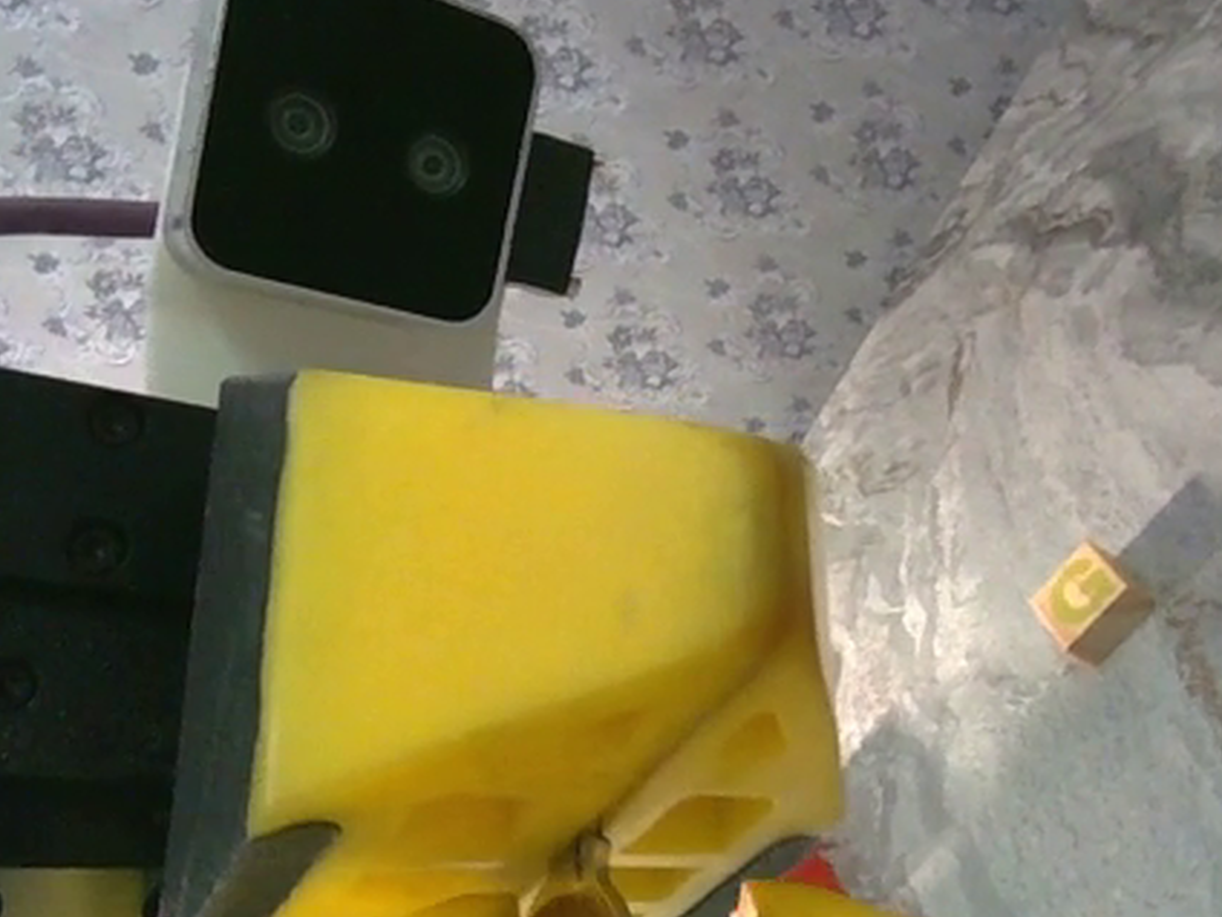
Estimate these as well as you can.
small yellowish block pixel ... <1090, 601>
